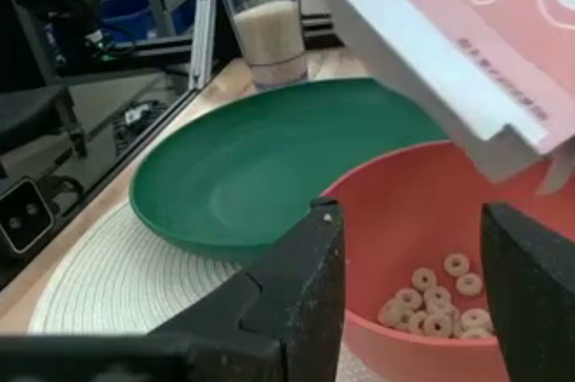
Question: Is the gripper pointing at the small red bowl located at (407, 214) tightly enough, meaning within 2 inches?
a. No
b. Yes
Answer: a.

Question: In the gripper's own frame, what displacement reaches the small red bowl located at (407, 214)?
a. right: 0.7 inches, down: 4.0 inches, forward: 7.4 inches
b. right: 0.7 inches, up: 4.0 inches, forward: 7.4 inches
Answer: a.

